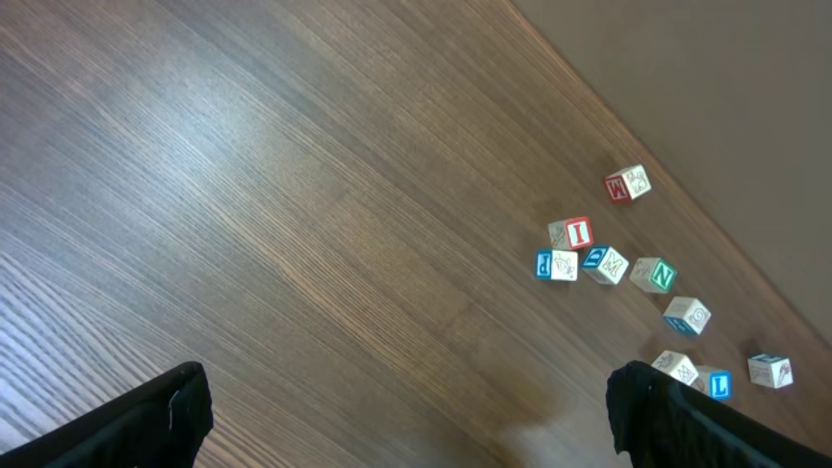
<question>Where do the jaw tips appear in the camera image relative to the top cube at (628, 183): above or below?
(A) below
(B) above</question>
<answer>A</answer>
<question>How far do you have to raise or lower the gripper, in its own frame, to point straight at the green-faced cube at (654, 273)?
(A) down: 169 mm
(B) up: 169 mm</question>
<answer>A</answer>
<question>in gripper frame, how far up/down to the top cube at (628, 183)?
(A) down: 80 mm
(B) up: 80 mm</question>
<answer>A</answer>
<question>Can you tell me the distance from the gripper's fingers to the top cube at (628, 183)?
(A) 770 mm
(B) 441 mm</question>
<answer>B</answer>
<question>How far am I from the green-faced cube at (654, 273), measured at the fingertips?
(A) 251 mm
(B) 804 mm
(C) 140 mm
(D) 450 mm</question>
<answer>D</answer>
